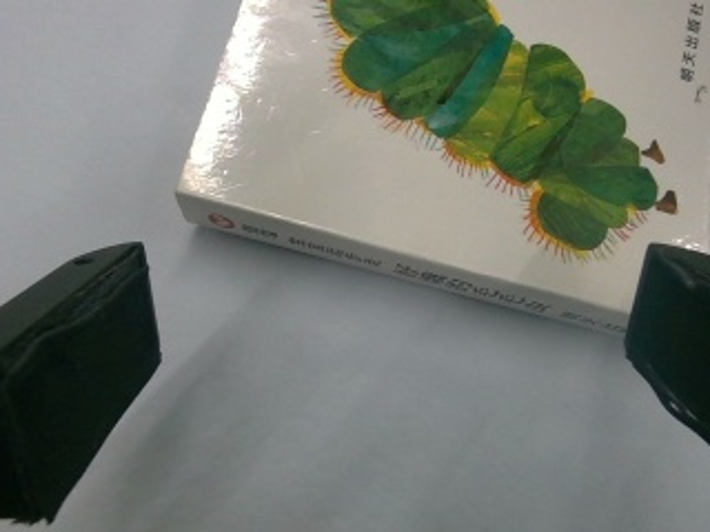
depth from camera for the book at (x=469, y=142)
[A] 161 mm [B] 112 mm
[B]

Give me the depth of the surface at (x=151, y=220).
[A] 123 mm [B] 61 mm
[A]

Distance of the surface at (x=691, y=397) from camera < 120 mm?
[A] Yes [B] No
[A]

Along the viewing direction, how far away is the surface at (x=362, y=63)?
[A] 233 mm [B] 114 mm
[B]

